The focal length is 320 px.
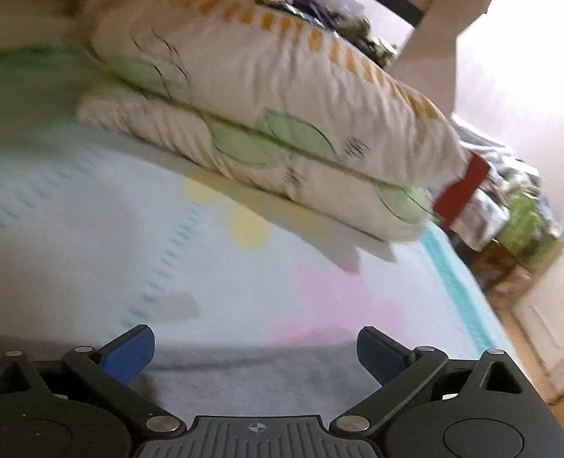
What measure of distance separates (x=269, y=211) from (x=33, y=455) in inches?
16.44

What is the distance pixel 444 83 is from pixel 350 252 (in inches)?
26.84

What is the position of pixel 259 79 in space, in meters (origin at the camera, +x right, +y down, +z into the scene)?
(-0.026, -0.200, 0.393)

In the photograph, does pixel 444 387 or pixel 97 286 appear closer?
pixel 444 387

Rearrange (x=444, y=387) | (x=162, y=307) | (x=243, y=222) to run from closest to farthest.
(x=444, y=387) < (x=162, y=307) < (x=243, y=222)

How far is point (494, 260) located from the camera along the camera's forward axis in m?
1.507

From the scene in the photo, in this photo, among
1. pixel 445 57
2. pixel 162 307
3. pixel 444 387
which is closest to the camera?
pixel 444 387

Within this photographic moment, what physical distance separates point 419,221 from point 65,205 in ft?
1.743

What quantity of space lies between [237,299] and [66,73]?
2.047 ft

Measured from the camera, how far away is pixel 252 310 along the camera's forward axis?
282mm

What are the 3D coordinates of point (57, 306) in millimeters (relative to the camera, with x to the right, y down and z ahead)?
(-155, 51, 177)

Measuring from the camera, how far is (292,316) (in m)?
0.304

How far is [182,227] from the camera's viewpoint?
0.325 m

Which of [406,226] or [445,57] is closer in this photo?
[406,226]

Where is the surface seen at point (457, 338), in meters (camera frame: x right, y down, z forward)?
(0.292, 0.170, 0.445)

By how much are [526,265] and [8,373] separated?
6.451 ft

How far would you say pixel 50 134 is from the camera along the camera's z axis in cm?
32.7

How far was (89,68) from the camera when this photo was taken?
0.592 metres

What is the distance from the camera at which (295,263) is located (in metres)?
0.380

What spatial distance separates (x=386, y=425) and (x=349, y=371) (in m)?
0.224

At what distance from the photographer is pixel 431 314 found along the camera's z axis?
462 millimetres

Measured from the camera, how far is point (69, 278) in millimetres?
201

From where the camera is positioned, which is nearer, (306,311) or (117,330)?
(117,330)
